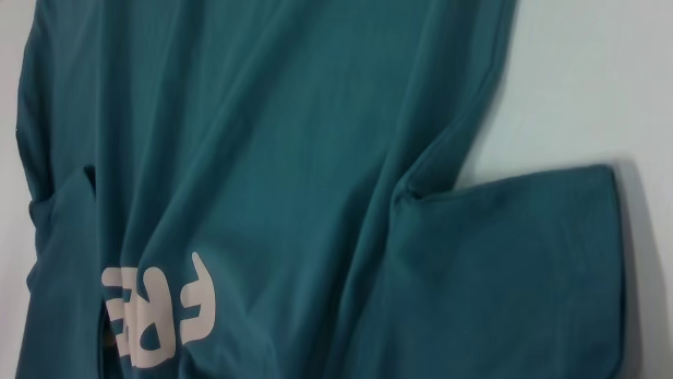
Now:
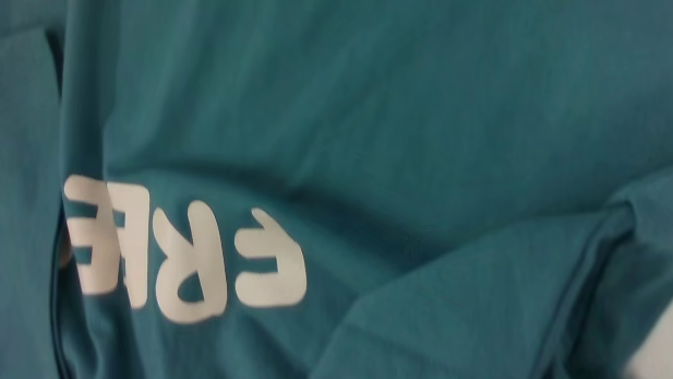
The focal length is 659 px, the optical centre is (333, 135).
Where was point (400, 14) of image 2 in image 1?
[281, 66]
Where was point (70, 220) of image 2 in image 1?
[108, 302]
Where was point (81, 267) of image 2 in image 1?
[117, 336]
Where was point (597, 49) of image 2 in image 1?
[395, 41]
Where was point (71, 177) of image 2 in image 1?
[104, 270]
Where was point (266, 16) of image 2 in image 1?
[208, 102]
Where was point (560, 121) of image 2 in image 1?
[382, 103]
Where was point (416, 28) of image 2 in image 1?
[290, 72]
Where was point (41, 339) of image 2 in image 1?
out of view
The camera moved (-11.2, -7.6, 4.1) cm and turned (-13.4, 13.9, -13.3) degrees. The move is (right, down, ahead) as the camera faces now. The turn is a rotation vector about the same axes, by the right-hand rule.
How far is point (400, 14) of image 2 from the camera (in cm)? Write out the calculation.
Match in image 1: (281, 66)
Lens distortion: small
With the camera's turn undone = (281, 66) rotated by (13.4, -13.9, 13.3) degrees = (145, -135)
Shift in x = 145 - 400 = -255 px
Pixels from centre = 145 - 333 = -188 px
Depth = (focal length × move right - pixels from centre × move ahead) / shift = (659 × (-11.2) - (-188) × 4.1) / (-255) = (-7380.8 - (-770.8)) / (-255) = -6610 / (-255) = 25.9 cm
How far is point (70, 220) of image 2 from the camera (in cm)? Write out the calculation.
Match in image 1: (108, 302)
Lens distortion: small
With the camera's turn undone = (108, 302) rotated by (13.4, -13.9, 13.3) degrees = (-101, 75)
Shift in x = -101 - 70 = -171 px
Pixels from centre = -101 - 333 = -434 px
Depth = (focal length × move right - pixels from centre × move ahead) / shift = (659 × (-11.2) - (-434) × 4.1) / (-171) = (-7380.8 - (-1779.4)) / (-171) = -5601.4 / (-171) = 32.8 cm
